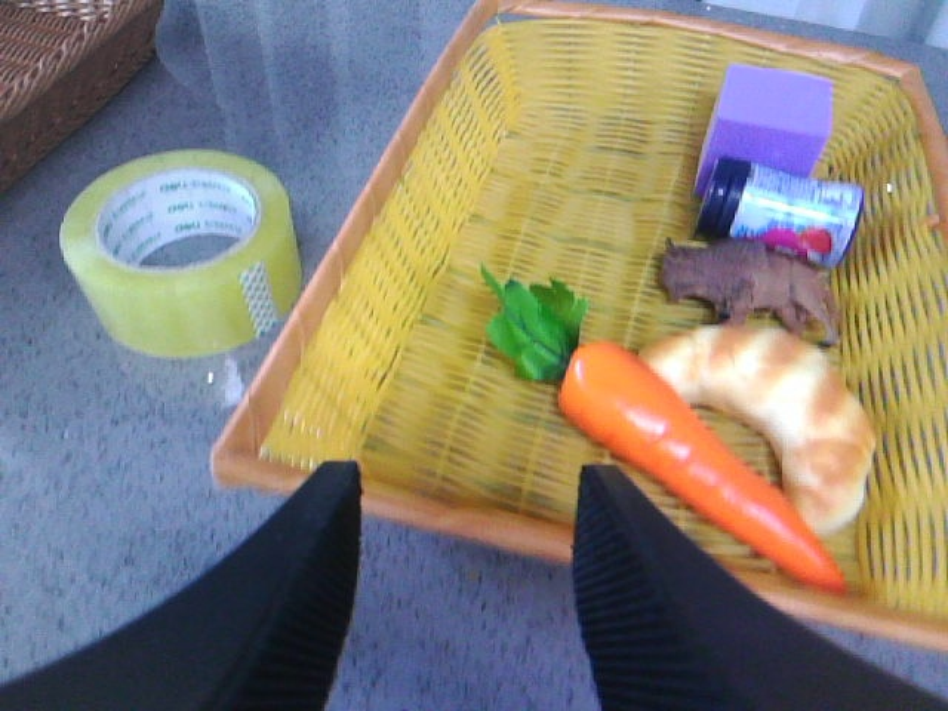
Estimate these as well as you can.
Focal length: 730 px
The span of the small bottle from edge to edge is 0.041m.
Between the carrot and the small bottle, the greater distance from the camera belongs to the small bottle.
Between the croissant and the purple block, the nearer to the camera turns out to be the croissant.
